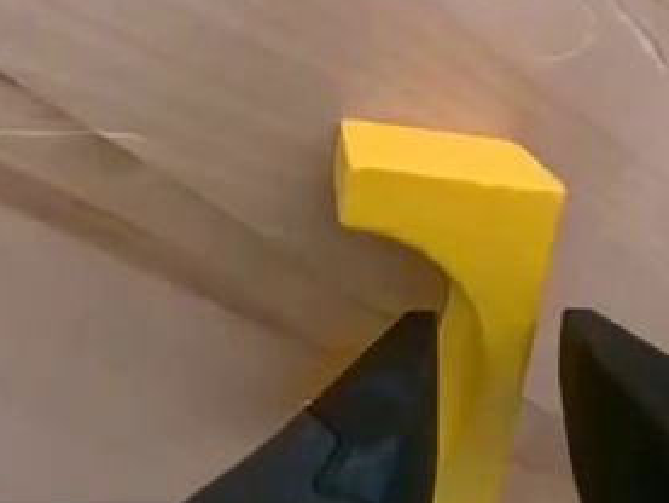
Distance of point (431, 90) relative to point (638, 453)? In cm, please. 6.8 centimeters
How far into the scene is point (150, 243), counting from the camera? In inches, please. 5.3 inches
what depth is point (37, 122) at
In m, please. 0.127 meters
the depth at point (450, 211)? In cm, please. 10.3 centimeters
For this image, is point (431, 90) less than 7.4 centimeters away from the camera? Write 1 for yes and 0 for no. 0
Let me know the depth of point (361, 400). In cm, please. 7.5 centimeters
